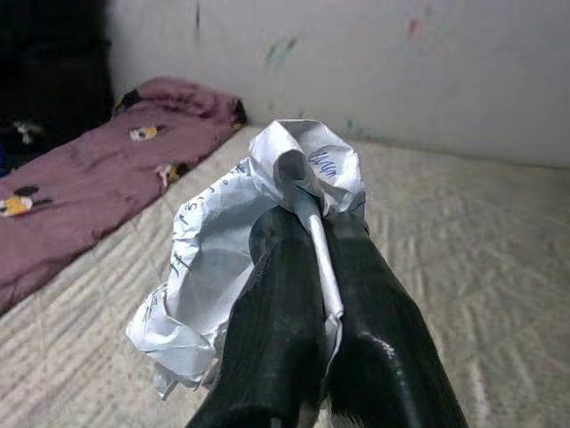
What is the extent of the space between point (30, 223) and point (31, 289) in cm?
21.2

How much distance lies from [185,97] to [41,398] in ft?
3.455

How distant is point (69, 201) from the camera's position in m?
0.848

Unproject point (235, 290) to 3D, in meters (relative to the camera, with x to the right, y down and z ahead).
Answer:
(-0.015, 0.024, 0.110)

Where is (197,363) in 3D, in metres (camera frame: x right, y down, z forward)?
(-0.023, 0.040, 0.096)

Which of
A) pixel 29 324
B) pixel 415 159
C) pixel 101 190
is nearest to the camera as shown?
pixel 29 324

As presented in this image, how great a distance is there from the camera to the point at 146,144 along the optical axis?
3.625 ft

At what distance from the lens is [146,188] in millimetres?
909

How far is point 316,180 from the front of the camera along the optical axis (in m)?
0.092

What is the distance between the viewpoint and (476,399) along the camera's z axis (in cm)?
49.9

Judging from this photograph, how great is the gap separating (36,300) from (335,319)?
71.3 cm

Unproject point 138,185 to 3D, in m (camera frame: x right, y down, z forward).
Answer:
(-0.366, -0.065, 0.915)

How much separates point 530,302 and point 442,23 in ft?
2.718

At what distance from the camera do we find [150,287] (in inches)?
25.69

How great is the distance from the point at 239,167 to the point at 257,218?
0.053 ft

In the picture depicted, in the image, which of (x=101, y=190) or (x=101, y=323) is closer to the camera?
(x=101, y=323)

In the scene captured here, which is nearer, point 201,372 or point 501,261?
point 201,372

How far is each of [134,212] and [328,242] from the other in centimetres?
84.5

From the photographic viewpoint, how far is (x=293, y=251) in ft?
0.238

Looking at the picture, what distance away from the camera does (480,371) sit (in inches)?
21.12

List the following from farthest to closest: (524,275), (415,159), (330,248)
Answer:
(415,159) > (524,275) > (330,248)

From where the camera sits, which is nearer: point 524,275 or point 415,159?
point 524,275

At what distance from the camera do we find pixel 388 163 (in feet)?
3.720
